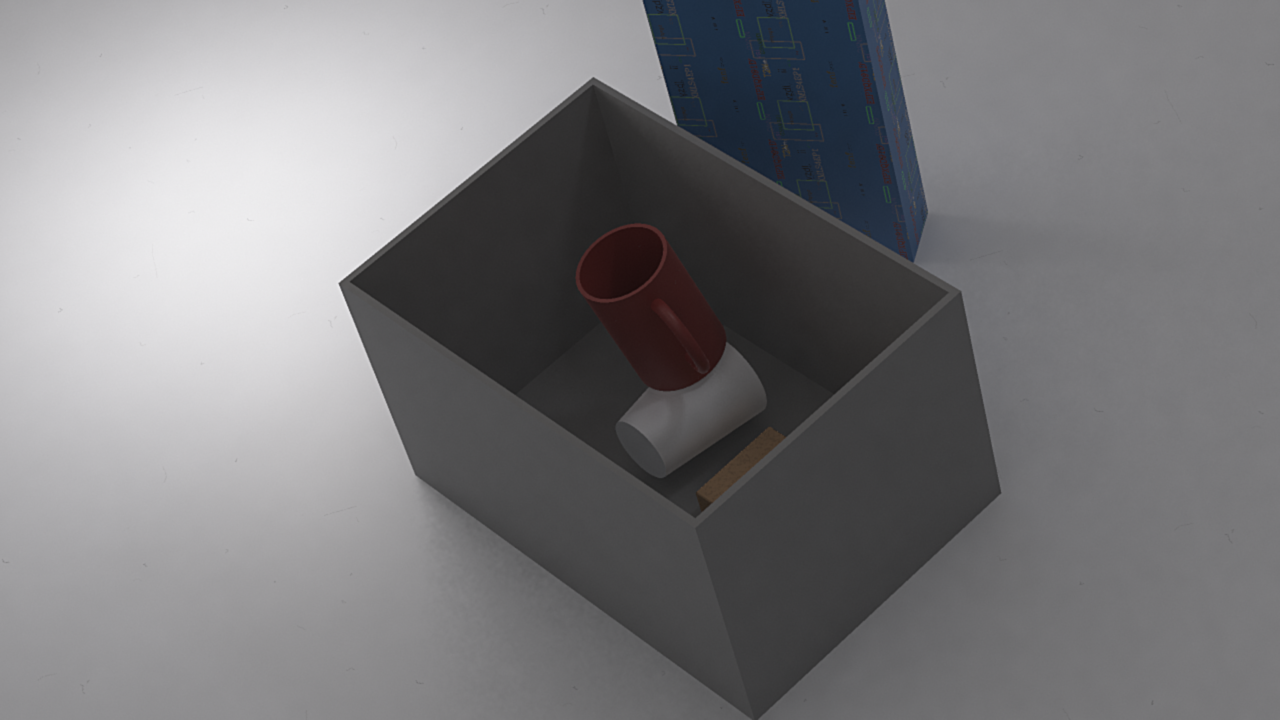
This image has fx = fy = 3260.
1. The cup at (691, 415) to the surface at (700, 630), how far in m?
around 0.2 m
2. Is the mug at (651, 307) out past 4 m from the camera?
no
3. Tell me the distance from the viewpoint to the cup at (691, 415). Measure in m.
around 2.4 m
4. What's the z-distance of the surface at (1093, 465) from the camera in m?
around 2.4 m
5. More than 3 m between the camera and the surface at (796, 279)?
no
6. Give me the range from the camera to the surface at (958, 653). Measure in m.
around 2.3 m
7. How far is the surface at (809, 302) from where the picture was taken in m?
around 2.4 m
8. How far away from the viewer does the surface at (700, 630) sit in m?
around 2.3 m
